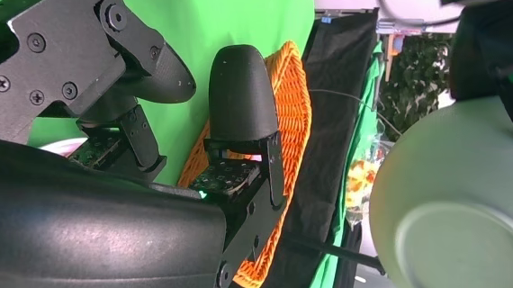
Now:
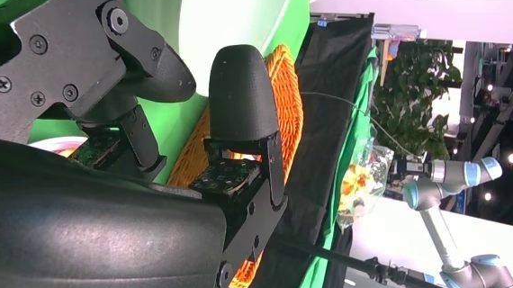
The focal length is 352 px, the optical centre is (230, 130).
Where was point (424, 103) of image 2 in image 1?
[430, 98]
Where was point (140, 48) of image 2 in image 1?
on the gripper
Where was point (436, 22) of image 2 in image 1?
[440, 16]
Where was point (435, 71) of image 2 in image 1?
[440, 65]
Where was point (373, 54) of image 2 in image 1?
[379, 49]
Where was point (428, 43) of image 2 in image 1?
[433, 37]
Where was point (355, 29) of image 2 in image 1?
[360, 24]
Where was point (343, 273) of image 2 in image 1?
[353, 270]
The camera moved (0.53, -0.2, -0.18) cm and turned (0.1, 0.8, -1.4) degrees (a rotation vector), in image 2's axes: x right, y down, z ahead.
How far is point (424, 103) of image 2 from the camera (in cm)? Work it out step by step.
In image 1: (430, 98)
Lens distortion: small
With the camera's turn undone = (430, 98) rotated by (-0.1, -0.8, 1.4) degrees = (424, 104)
Disparity in y = 104 − 103 = 1 px, too small to triangulate
Depth by eye ≈ 399.2 cm
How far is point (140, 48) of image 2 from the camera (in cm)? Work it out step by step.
In image 1: it moves with the camera, so can't triangulate
Depth by eye ≈ 13.2 cm
